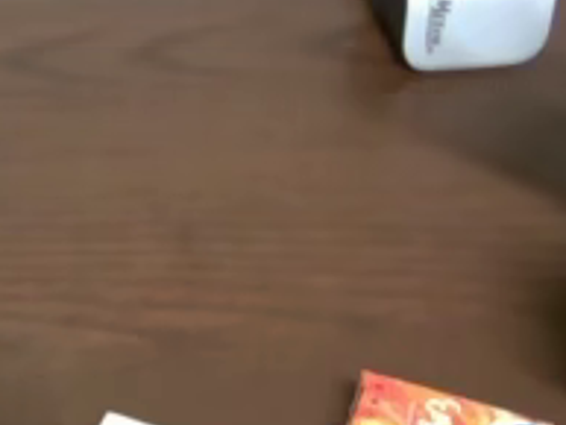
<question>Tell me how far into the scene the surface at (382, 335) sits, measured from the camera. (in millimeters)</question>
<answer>450 millimeters</answer>
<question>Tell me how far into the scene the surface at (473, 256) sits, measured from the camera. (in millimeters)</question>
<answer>494 millimeters</answer>
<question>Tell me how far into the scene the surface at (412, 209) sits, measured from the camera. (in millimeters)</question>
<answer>516 millimeters</answer>
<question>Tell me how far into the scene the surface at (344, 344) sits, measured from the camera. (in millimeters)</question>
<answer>442 millimeters</answer>
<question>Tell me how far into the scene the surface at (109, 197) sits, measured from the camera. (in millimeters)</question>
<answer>499 millimeters</answer>
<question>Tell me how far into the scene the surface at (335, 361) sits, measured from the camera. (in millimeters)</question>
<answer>434 millimeters</answer>
